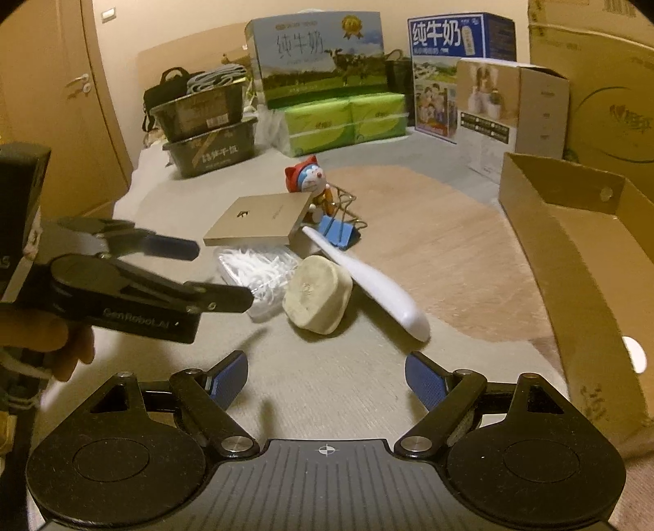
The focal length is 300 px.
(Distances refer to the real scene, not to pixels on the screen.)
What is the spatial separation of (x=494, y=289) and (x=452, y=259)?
5.0 centimetres

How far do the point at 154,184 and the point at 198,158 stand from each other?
146mm

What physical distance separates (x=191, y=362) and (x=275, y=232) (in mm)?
128

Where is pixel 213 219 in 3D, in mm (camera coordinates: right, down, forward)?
(-153, -85, 386)

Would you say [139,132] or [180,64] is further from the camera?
[139,132]

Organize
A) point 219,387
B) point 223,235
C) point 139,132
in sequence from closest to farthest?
point 219,387
point 223,235
point 139,132

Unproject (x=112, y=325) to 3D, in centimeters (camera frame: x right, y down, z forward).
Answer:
(-9.8, 2.0, 11.4)

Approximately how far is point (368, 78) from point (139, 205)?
21.10 inches

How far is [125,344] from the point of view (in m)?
0.230

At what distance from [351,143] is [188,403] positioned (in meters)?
0.585

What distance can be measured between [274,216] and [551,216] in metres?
0.244

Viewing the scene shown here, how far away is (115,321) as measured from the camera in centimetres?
11.4

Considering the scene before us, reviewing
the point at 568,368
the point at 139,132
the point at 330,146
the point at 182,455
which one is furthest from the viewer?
the point at 139,132

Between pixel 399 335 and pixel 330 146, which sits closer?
pixel 399 335

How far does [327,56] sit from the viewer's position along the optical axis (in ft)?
1.598

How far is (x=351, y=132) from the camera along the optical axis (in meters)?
0.547

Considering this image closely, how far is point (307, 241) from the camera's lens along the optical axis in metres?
0.279

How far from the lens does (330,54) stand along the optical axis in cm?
48.7

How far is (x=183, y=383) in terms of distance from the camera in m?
0.082

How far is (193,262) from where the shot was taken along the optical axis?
31.2 cm

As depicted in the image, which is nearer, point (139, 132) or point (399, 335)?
point (399, 335)

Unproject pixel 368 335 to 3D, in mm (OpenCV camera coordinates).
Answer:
(29, 37, 212)

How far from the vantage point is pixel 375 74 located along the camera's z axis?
0.539 m
